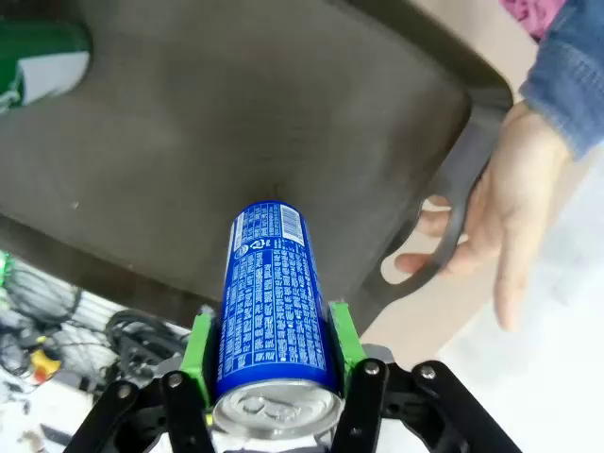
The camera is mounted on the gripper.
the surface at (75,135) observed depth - 19.9 centimetres.
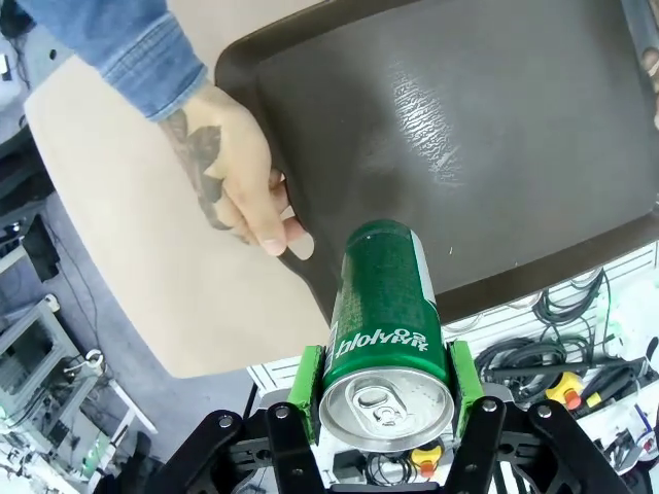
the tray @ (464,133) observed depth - 27.1 centimetres.
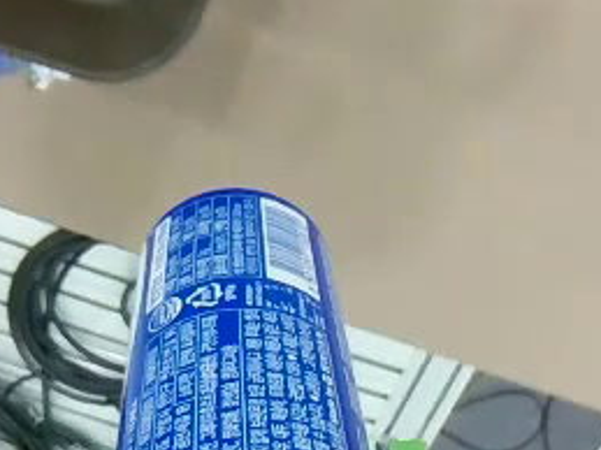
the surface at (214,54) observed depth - 46.4 centimetres.
